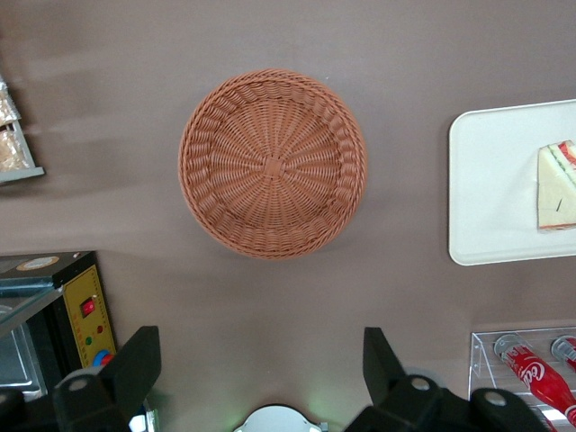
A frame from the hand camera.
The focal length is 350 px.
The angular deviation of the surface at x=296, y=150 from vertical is 88 deg.
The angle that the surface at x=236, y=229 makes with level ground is 54 deg.
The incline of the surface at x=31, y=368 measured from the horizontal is 18 deg.
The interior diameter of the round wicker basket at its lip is 27.4 cm.
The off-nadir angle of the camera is 14 deg.
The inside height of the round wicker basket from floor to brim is 4.5 cm.
